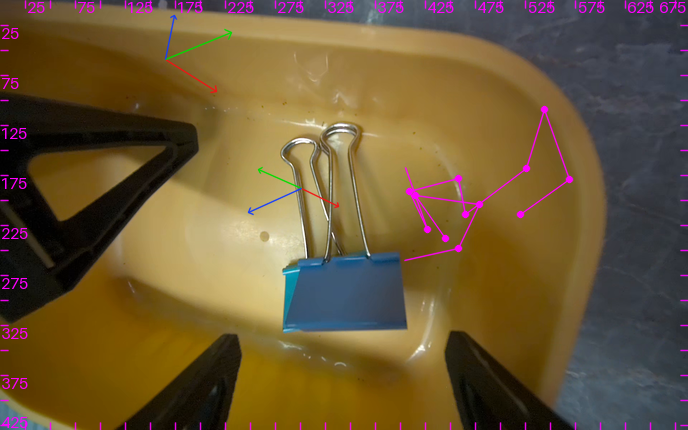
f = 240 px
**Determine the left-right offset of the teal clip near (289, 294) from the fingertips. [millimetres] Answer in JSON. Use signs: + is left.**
{"left_mm": 28}

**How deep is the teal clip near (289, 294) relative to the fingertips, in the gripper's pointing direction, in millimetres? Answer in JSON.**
{"result_mm": 36}

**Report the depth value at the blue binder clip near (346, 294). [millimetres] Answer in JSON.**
{"result_mm": 121}

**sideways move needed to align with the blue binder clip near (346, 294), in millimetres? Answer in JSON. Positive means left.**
{"left_mm": -3}

